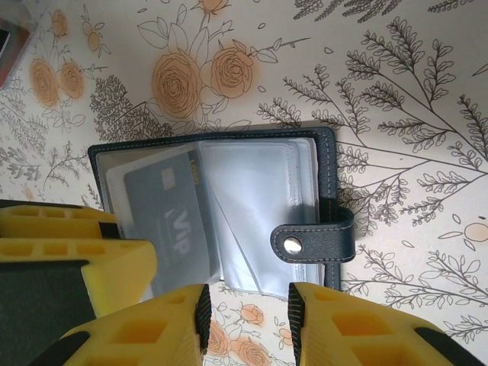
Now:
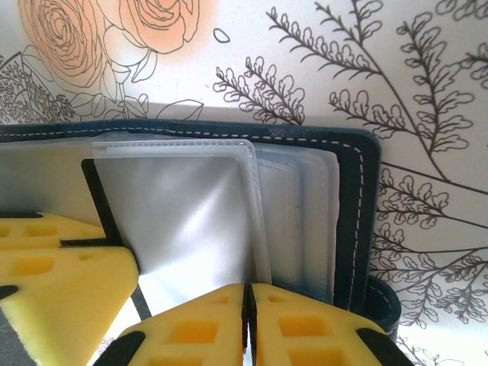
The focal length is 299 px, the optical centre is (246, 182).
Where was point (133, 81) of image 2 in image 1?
[213, 112]
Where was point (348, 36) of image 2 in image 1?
[317, 87]
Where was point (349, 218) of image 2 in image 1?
[324, 171]
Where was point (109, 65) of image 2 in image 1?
[200, 105]
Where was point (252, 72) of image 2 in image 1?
[276, 104]
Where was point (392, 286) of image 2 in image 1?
[352, 210]
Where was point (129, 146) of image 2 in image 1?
[211, 144]
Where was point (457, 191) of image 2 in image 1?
[371, 151]
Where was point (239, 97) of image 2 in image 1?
[269, 116]
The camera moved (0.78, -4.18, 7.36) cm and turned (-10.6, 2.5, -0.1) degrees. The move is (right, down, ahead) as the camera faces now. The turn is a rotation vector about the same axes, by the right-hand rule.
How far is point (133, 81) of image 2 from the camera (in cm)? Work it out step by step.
Match in image 1: (213, 112)
Lens distortion: small
Corrected for the turn = (213, 112) rotated by (10.6, -2.5, 0.1) degrees = (197, 50)
Shift in x = 197 - 133 = 64 px
Pixels from centre = 197 - 246 = -49 px
Depth = (focal length · move right - pixels from centre · move ahead) / shift = (299 · 0.78 - (-49) · 7.36) / 64 = (233.22 - (-360.64)) / 64 = 593.86 / 64 = 9.3 cm
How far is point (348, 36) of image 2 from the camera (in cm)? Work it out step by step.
Match in image 1: (317, 87)
Lens distortion: small
Corrected for the turn = (317, 87) rotated by (10.6, -2.5, 0.1) degrees = (309, 23)
Shift in x = 309 - 348 = -39 px
Pixels from centre = 309 - 246 = 63 px
Depth = (focal length · move right - pixels from centre · move ahead) / shift = (299 · 0.78 - 63 · 7.36) / (-39) = (233.22 - 463.68) / (-39) = -230.46 / (-39) = 5.9 cm
